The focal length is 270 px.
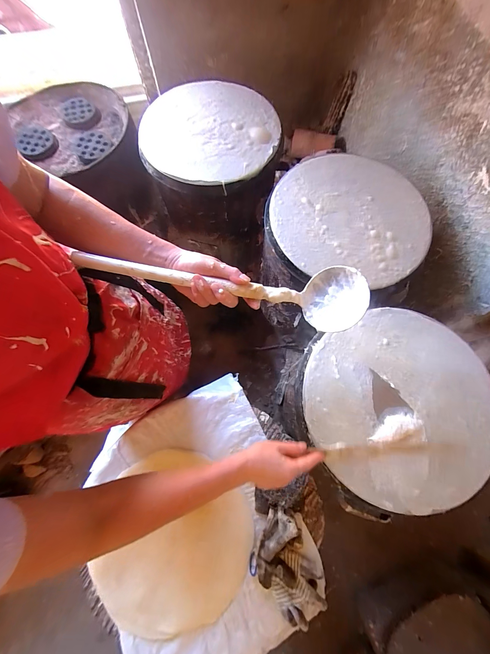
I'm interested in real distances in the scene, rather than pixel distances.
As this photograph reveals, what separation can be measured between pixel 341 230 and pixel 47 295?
603mm

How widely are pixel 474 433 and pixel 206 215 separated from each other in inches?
32.18

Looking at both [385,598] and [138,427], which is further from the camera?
[385,598]

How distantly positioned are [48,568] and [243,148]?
0.91 meters

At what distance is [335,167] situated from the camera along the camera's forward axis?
736 millimetres

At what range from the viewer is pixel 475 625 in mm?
916

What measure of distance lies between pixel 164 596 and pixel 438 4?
5.579 feet

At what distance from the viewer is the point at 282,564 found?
0.62 meters

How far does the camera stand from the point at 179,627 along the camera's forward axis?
0.62 metres

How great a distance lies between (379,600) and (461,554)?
39.0cm

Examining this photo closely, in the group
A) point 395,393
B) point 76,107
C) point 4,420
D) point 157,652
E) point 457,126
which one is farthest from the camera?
point 76,107

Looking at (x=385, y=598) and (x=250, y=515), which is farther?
(x=385, y=598)

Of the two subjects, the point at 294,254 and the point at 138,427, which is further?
the point at 138,427

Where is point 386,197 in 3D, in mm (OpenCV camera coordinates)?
(362, -333, 697)

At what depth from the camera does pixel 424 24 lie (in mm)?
850

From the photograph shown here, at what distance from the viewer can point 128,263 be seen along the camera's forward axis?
0.39 metres

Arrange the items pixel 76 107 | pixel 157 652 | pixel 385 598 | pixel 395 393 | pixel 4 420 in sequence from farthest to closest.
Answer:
pixel 385 598 → pixel 76 107 → pixel 157 652 → pixel 395 393 → pixel 4 420

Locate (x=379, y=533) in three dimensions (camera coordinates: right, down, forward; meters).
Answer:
(0.630, 0.965, 1.278)

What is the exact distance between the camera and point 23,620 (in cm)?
124.8

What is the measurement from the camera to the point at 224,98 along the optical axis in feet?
2.73

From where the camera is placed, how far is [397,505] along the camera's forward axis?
48.9 cm

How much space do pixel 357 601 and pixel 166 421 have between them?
1.12m

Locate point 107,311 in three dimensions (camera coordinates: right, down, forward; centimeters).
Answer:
(-22.1, -2.5, 44.1)
